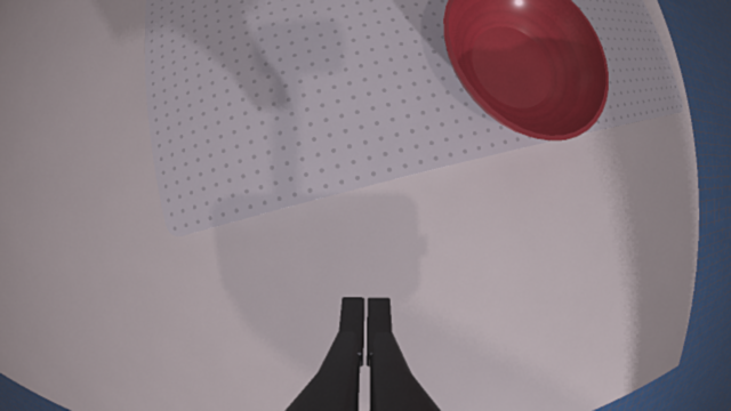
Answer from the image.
Query: How far vertically does the bowl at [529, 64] sit from the gripper's forward line, in the gripper's own frame, in metres?
Result: 0.09 m up
Query: What left/right and up/down correction puts the point at [644, 365] dead ahead of the jaws, in metres?
Result: 0.26 m right; 0.13 m down
Query: How far would the fingers have to move in a straight line to touch the point at [222, 393], in metres?
Result: 0.15 m
Query: tell me up or down in the wrist image to point at the point at [406, 335]
Result: down
Query: Is the bowl located on the left relative to the gripper in this image? True or false?
Result: false
Query: Would a move to the left bring the gripper in line with the point at [406, 335]? True or false?
Result: false
Query: How far away along the pointing direction is the bowl from the gripper fingertips, in metres?
Result: 0.11 m
Query: How far ahead of the fingertips, in the direction they point, is the point at [406, 335], in metres?
Result: 0.03 m
